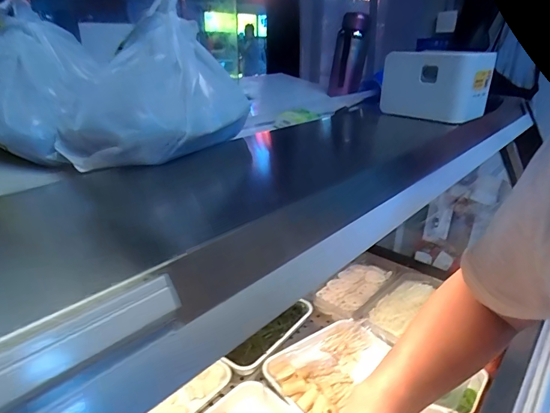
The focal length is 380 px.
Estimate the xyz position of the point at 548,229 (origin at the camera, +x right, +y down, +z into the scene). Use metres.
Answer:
(0.209, 0.018, 0.292)

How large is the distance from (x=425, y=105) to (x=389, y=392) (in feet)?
1.468

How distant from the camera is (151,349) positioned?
20.8 centimetres

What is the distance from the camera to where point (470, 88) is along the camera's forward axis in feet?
1.971

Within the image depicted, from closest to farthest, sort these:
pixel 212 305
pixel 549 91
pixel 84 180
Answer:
pixel 212 305
pixel 84 180
pixel 549 91

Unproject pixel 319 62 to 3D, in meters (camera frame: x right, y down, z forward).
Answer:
(0.163, -0.533, 1.411)

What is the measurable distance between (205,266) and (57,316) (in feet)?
0.277

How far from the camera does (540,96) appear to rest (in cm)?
167.8

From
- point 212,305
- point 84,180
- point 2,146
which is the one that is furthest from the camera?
point 2,146

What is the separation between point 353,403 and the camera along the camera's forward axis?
408mm

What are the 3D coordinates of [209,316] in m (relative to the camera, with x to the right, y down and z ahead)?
(-0.040, 0.068, 0.237)

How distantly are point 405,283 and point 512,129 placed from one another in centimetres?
54.8

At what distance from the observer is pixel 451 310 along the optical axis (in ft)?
1.487

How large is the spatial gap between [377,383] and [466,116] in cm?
43.9

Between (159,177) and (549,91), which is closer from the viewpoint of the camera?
(159,177)

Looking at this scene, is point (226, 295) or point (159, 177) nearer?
point (226, 295)

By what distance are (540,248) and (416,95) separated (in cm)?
40.6

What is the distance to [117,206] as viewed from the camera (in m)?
0.405

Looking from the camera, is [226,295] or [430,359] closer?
[226,295]

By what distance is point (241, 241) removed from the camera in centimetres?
26.4

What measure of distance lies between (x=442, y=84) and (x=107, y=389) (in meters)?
0.616

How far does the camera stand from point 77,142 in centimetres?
37.9

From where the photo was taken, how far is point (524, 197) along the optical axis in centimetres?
32.0
